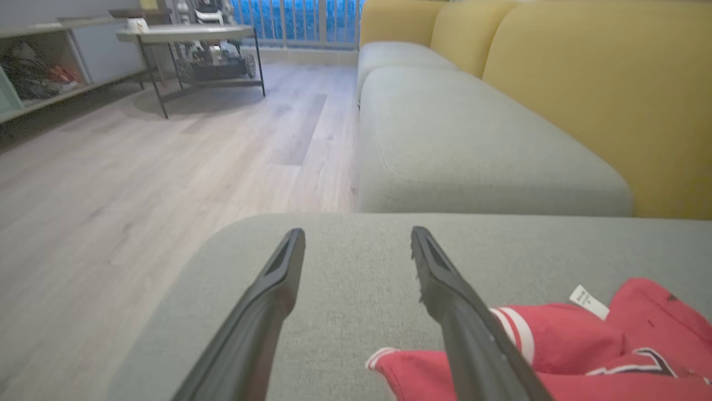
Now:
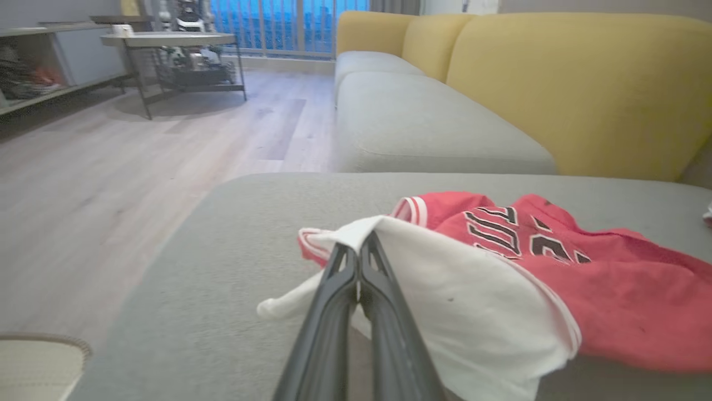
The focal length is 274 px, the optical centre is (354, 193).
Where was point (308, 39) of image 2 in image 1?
[330, 27]
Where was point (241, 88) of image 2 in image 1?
[260, 83]
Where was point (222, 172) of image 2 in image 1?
[237, 180]
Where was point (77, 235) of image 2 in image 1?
[83, 252]
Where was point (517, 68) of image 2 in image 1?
[579, 68]
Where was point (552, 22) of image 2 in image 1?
[629, 13]
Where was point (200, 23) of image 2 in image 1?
[219, 15]
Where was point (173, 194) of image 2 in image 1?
[184, 205]
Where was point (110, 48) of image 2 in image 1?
[127, 44]
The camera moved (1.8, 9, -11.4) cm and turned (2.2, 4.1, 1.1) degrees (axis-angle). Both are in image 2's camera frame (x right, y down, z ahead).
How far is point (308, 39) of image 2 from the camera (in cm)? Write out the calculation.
Match in image 1: (330, 27)
Lens distortion: small
Corrected for the turn = (330, 27) rotated by (-2.2, -4.1, -1.1) degrees = (308, 40)
Parallax in y = 40 - 39 = 1 px, too small to triangulate
Depth by eye ≈ 316.8 cm
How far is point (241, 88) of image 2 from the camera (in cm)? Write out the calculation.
Match in image 1: (260, 83)
Lens distortion: small
Corrected for the turn = (260, 83) rotated by (-2.2, -4.1, -1.1) degrees = (237, 94)
Parallax in y = 94 - 88 = 6 px, too small to triangulate
Depth by eye ≈ 205.1 cm
